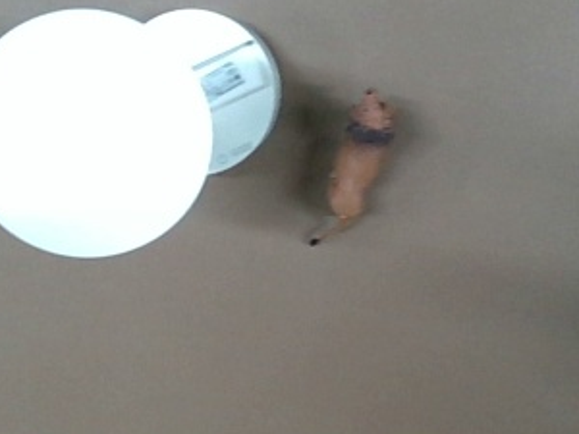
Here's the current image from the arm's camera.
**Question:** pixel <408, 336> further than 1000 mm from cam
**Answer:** No

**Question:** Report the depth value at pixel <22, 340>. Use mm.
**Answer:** 627 mm

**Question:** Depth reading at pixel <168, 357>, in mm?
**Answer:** 617 mm

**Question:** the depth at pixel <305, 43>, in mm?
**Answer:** 549 mm

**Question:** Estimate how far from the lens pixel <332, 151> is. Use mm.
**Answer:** 565 mm

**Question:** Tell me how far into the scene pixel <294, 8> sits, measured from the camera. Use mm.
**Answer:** 544 mm

